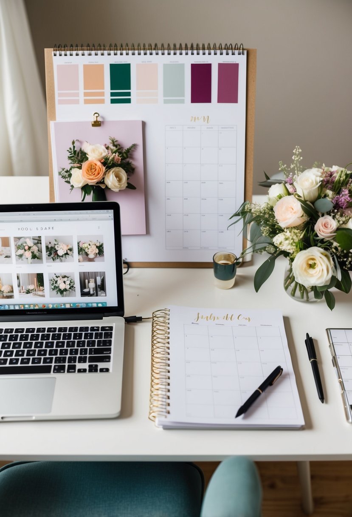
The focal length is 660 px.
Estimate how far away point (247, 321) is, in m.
1.176
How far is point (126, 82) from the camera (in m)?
1.273
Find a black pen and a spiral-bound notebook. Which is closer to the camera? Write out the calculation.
Black pen: pixel (314, 366), depth ≈ 109.4 cm
Spiral-bound notebook: pixel (170, 141), depth ≈ 128.8 cm
Compare the depths: 109.4 < 128.8
Answer: black pen
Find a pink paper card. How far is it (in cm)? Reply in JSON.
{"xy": [102, 138], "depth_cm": 128.5}
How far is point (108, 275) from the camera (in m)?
1.167
